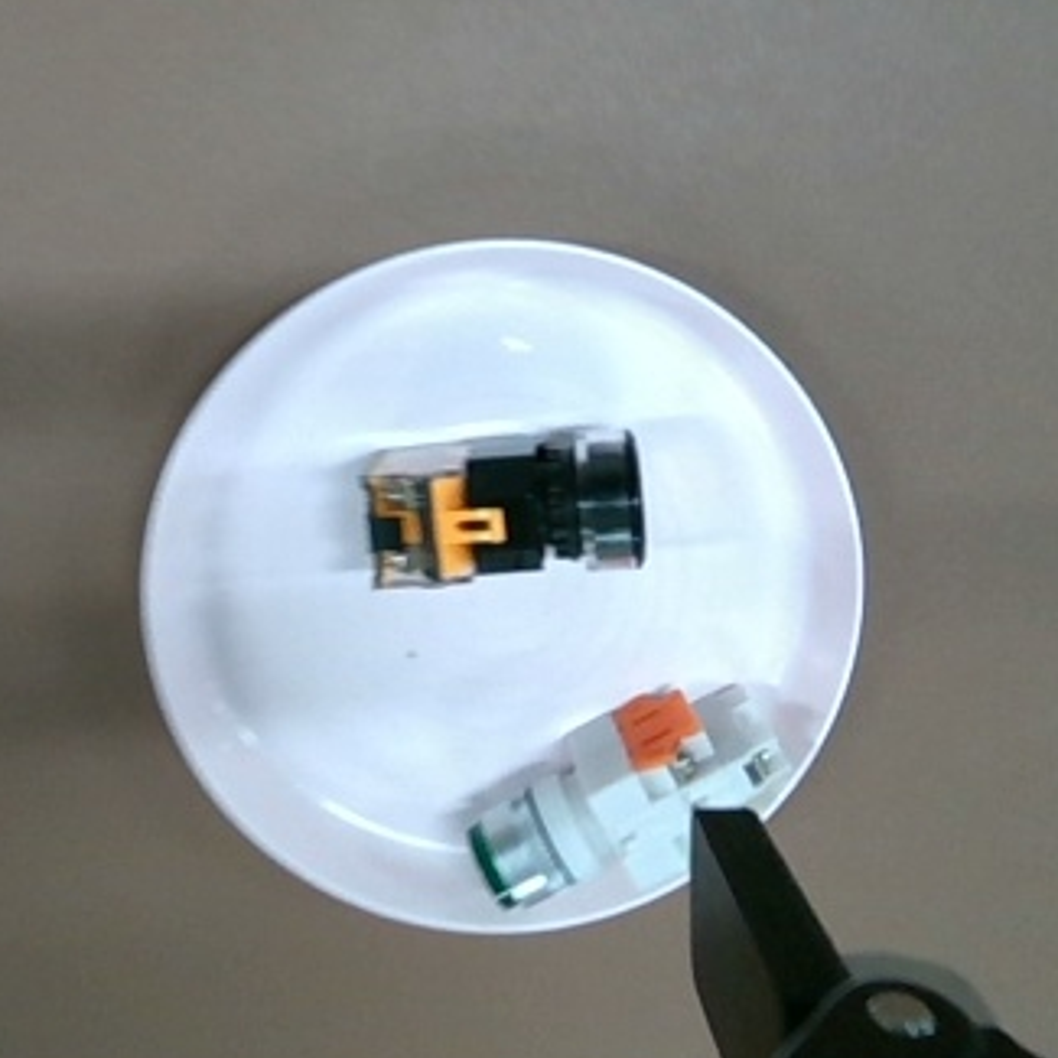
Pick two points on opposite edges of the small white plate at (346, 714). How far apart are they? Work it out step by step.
True size ~ 18.5 cm
Edges: (216, 797), (782, 369)
Size in pixels = sqrt((782 - 216)**2 + (797 - 369)**2) = 710 px
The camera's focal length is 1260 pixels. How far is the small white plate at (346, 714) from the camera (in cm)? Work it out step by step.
Distance from the camera = focal length * true size / size in pixels = 1260 * 18.5 / 710 = 32.8 cm
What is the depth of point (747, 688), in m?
0.339
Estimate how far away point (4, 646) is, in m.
0.342
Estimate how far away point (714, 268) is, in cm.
33.0
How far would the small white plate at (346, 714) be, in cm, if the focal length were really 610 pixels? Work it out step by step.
Distance from the camera = focal length * true size / size in pixels = 610 * 18.5 / 710 = 15.9 cm
